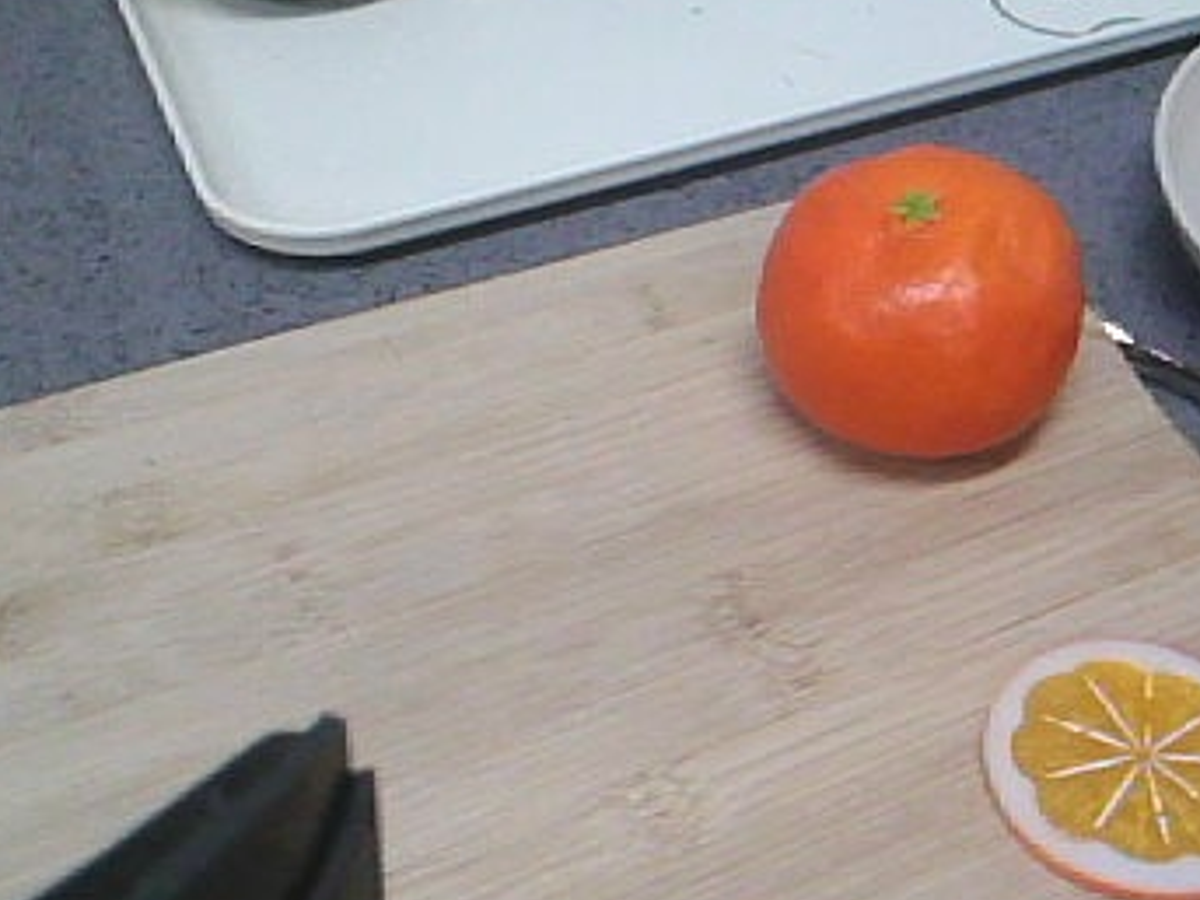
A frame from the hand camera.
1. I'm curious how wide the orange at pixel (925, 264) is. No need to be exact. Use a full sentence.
The estimated width of the orange at pixel (925, 264) is 0.07m.
